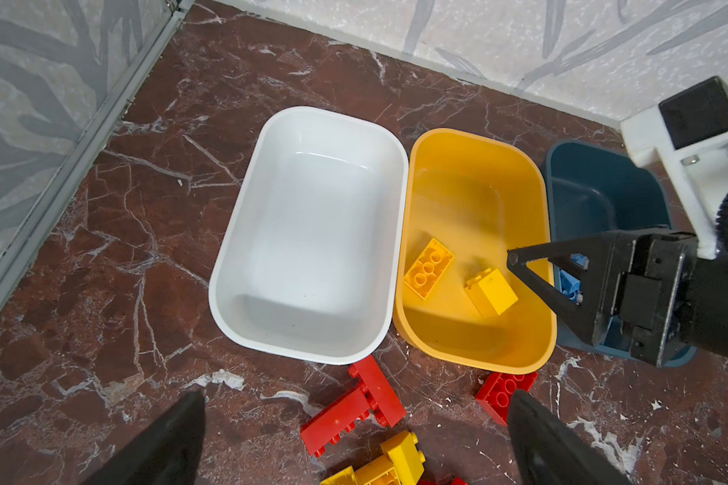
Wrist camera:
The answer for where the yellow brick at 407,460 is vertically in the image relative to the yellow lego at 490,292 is down.
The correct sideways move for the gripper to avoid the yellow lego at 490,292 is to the left.
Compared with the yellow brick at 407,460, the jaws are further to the left in the image.
